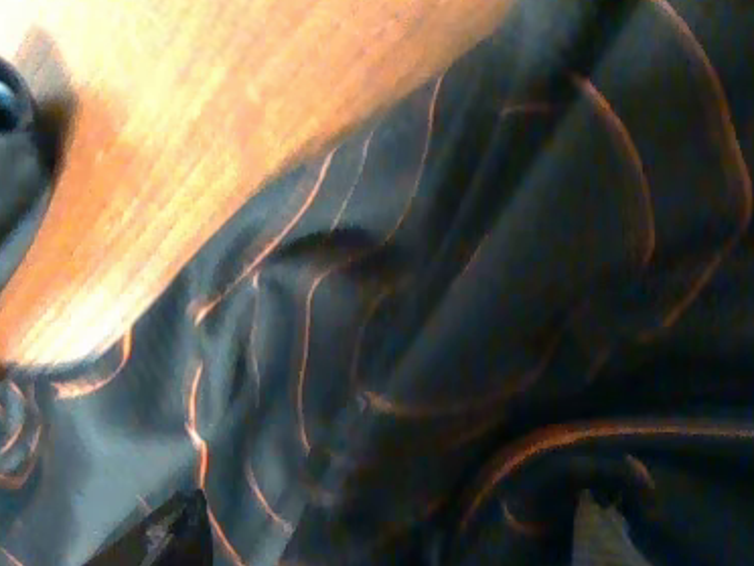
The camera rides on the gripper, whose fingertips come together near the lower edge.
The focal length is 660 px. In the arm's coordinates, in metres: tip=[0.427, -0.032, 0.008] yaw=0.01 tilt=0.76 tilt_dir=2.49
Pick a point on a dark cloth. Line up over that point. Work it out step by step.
Dark cloth: pixel (645, 280)
Spot straight below the gripper: (458, 508)
Offset right in the image ~ 0.030 m
Offset up in the image ~ 0.038 m
Image right, in the arm's axes = (cos(yaw), sin(yaw)) = (cos(0.01), sin(0.01)) = (1.000, 0.010)
Image up, in the arm's axes = (-sin(yaw), cos(yaw)) = (-0.010, 1.000)
Move = offset right * image right + offset up * image up = 0.030 * (1.000, 0.010) + 0.038 * (-0.010, 1.000) = (0.030, 0.038) m
New position = tip + move = (0.427, -0.032) + (0.030, 0.038) = (0.457, 0.006) m
Length of the move = sqrt(0.030**2 + 0.038**2) = 0.048 m
Lined up already (within 0.02 m)? 0.048 >= 0.02, so no
